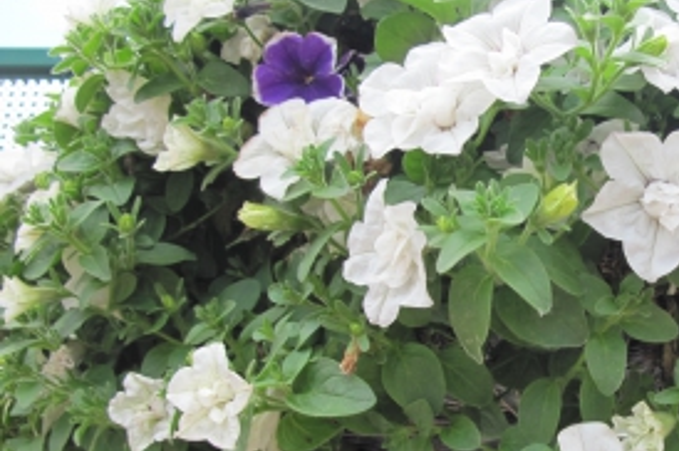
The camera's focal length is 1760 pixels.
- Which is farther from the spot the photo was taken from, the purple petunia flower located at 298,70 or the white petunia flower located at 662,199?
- The farther one is the purple petunia flower.
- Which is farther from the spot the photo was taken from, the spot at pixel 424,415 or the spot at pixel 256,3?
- The farther one is the spot at pixel 256,3.
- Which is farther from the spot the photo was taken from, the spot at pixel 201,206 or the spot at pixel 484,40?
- The farther one is the spot at pixel 201,206.
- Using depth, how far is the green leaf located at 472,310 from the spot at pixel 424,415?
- roughly 6.8 cm
